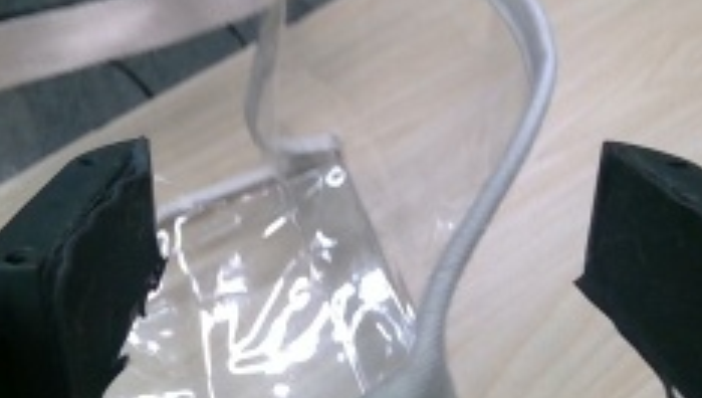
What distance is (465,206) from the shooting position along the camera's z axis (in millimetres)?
332

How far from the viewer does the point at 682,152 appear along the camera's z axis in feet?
1.084

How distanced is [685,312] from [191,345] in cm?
26.7

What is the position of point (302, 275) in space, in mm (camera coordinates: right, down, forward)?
(-24, 38, 326)

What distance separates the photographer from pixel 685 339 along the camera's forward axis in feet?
0.274

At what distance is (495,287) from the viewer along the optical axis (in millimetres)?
309

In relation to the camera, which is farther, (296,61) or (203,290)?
(296,61)

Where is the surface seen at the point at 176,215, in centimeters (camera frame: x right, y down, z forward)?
(-9.6, 0.9, 35.5)

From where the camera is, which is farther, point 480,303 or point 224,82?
point 224,82

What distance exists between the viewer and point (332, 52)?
40.0 cm

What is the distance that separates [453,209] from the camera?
33.3 cm

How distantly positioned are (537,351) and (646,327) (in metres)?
0.210

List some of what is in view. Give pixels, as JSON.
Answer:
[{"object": "clear bag", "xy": [281, 287]}]

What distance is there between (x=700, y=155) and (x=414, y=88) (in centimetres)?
14.9

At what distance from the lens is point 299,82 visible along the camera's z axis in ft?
1.286

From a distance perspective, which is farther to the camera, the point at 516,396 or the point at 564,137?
the point at 564,137

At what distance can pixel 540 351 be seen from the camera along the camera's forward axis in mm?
292

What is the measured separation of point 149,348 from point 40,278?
0.881 ft
